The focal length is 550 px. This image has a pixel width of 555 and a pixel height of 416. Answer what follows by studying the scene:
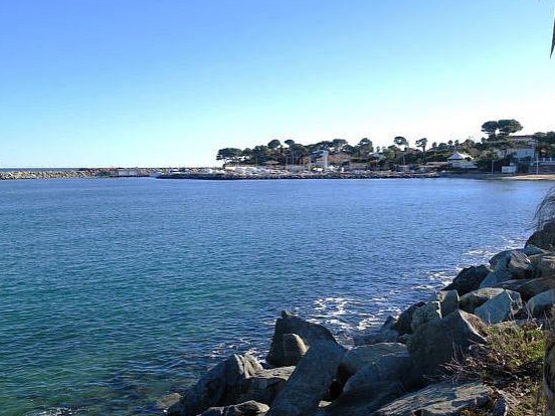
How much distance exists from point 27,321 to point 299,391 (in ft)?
40.4

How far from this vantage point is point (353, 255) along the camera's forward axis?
2792 cm

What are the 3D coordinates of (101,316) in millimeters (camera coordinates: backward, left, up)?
(-17460, 5459, -3351)

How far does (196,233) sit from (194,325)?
69.9 feet

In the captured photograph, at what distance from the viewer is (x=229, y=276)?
2299 centimetres

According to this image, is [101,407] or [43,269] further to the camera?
[43,269]

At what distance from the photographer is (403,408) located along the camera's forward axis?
629 centimetres

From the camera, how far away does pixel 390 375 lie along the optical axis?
8.27 metres

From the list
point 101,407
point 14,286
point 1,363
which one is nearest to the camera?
point 101,407

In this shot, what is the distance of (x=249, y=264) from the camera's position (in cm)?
2584

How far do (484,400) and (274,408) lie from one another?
9.35ft

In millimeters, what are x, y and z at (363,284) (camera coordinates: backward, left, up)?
(-21343, -3329, -2975)

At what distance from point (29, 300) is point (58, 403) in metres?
9.34

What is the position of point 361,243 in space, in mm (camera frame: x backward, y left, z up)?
(-31987, -4873, -2071)

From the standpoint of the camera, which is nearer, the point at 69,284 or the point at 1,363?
the point at 1,363

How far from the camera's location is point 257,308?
18.1 meters

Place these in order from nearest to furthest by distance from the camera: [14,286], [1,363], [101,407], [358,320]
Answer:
[101,407], [1,363], [358,320], [14,286]

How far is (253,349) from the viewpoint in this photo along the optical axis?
14183 millimetres

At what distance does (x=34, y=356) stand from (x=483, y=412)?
11.6 meters

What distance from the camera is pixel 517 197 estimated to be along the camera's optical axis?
69277 millimetres

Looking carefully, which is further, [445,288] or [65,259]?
[65,259]

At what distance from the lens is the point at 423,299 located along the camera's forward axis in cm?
1899

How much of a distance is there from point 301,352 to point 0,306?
1204cm
